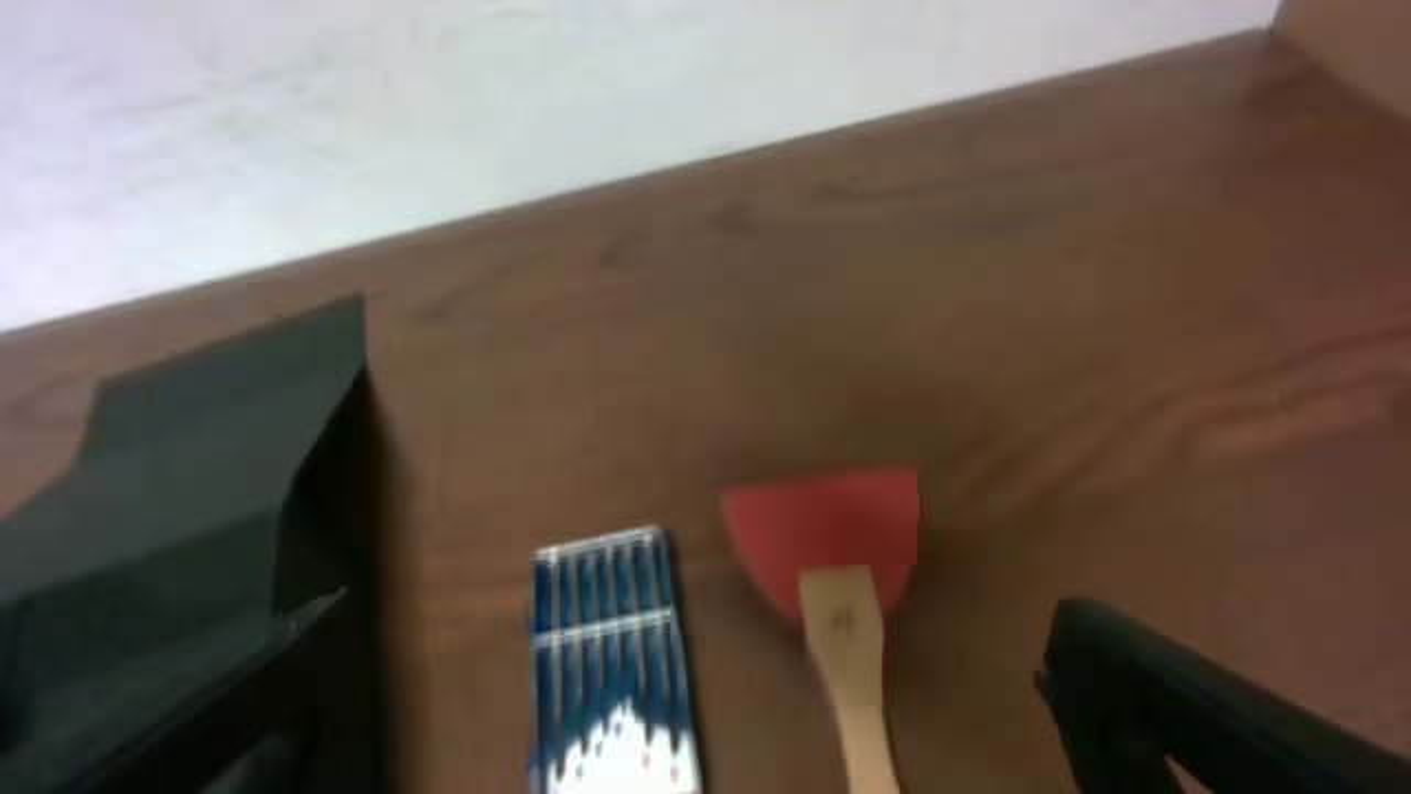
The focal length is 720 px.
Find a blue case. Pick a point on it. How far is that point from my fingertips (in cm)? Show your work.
Where the fingertips would meet: at (697, 656), depth: about 9.5 cm
Blue case: at (614, 735), depth: about 31.3 cm
Ahead = object depth - fingertip depth = 31.3 - 9.5 = 21.8 cm
Right of the fingertips: about -3.7 cm
Down from the fingertips: about 11.5 cm
Distance = sqrt(ahead^2 + right^2 + down^2) = sqrt(21.8^2 + (-3.7)^2 + 11.5^2) = 24.9 cm
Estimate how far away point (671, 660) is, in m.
0.328
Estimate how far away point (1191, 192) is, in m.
0.468
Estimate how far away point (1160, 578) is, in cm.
31.9
